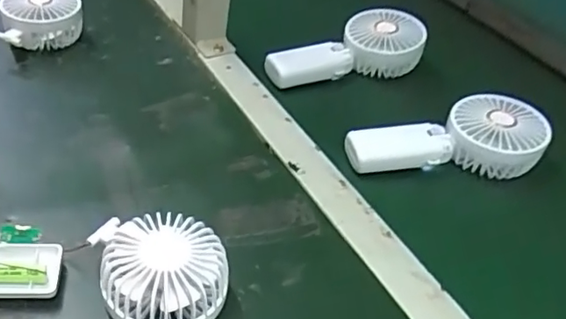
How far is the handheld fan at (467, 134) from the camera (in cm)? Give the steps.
Opposite edges: (346, 134), (550, 143)
True size ≈ 19.6 cm
Size in pixels = √((550 − 346)² + (143 − 134)²) = 204 px
Focal length ≈ 580 px
Distance from the camera = focal length × true size ÷ size in pixels = 580 × 19.6 ÷ 204 = 55.7 cm
